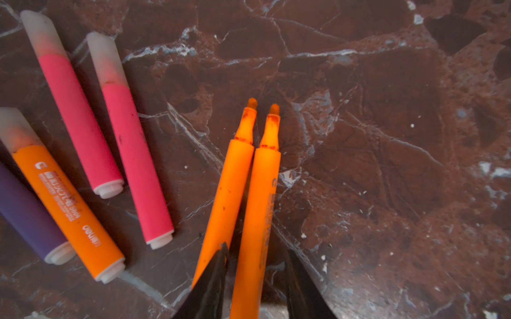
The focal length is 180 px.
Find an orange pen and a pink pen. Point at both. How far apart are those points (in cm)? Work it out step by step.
Orange pen: pixel (258, 214), depth ≈ 9.5 cm
Pink pen: pixel (96, 158), depth ≈ 11.0 cm
Difference in the image plane ≈ 10.3 cm
Depth difference = 11.0 − 9.5 = 1.5 cm
Total distance = √(difference in the image plane² + depth difference²) = √(10.3² + 1.5²) = 10.4 cm
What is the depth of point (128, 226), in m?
0.117
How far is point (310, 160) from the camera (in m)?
0.108
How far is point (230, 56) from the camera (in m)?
0.119
